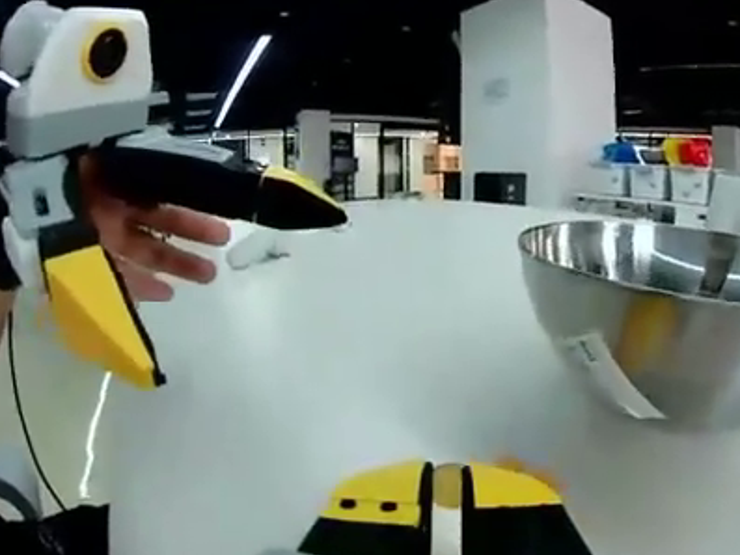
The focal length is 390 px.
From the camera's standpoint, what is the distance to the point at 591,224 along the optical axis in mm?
227

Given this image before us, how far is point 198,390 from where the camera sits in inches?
9.40

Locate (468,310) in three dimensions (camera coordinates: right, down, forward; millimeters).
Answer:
(90, 30, 352)

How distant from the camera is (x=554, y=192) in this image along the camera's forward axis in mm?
2597

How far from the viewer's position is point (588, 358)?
13.3cm

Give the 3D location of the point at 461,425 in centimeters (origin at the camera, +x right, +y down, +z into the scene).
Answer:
(4.5, 7.6, 18.7)

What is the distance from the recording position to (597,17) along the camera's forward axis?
8.375ft

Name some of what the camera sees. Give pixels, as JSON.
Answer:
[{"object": "yellow candy", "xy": [446, 481]}]

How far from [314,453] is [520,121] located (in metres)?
3.118

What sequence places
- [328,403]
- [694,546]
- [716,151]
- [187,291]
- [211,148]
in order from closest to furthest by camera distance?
[694,546], [211,148], [328,403], [187,291], [716,151]

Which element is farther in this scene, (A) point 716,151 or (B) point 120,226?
(A) point 716,151

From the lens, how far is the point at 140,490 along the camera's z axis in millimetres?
144

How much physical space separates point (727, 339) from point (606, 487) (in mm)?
84

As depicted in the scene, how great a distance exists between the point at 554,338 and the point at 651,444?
0.253 feet

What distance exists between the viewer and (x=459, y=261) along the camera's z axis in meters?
0.543

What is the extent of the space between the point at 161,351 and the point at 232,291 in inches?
6.74

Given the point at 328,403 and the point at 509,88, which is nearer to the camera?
the point at 328,403

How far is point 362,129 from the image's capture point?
6.103 m
